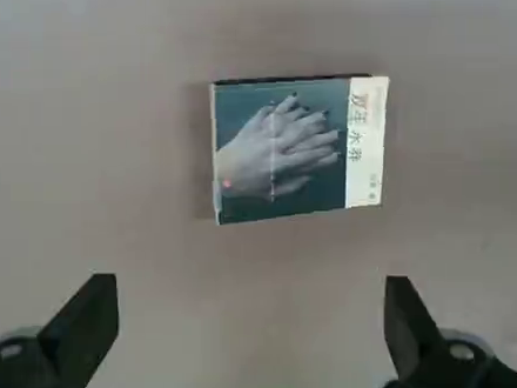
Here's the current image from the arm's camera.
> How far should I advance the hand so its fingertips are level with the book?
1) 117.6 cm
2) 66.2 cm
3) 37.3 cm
3)
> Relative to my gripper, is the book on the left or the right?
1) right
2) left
1)
